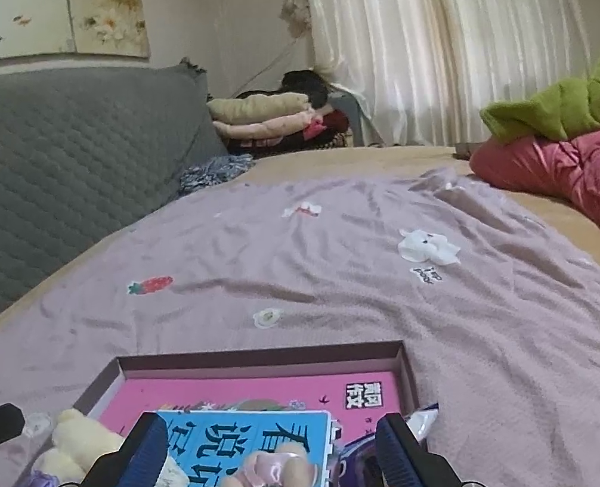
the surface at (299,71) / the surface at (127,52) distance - 1.40 m.
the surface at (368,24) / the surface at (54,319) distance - 2.67 m.
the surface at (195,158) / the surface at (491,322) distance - 1.42 m.
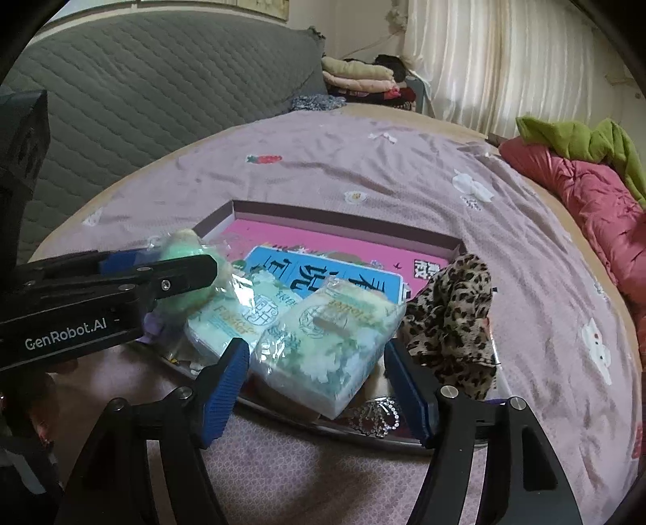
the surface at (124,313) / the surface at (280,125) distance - 0.74 m.
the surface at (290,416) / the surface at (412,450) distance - 0.08 m.
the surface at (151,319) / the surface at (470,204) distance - 0.45 m.
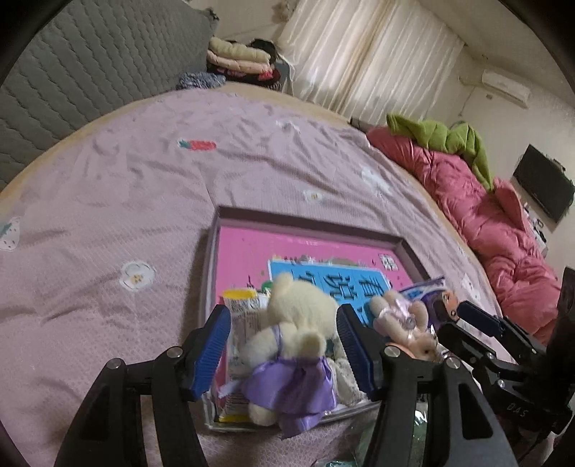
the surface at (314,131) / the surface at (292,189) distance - 0.44 m.
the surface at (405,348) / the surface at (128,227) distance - 0.32 m.
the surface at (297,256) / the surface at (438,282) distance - 0.20 m.
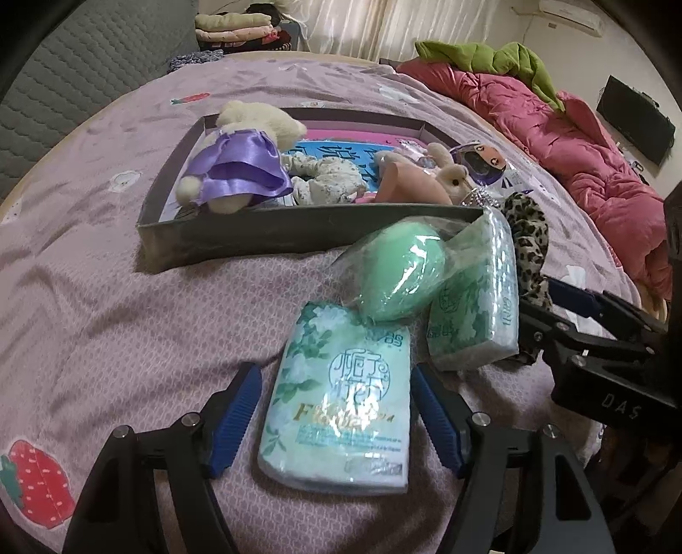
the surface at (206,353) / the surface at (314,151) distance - 0.22 m.
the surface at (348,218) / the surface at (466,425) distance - 0.11 m.
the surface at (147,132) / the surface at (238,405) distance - 0.38 m.
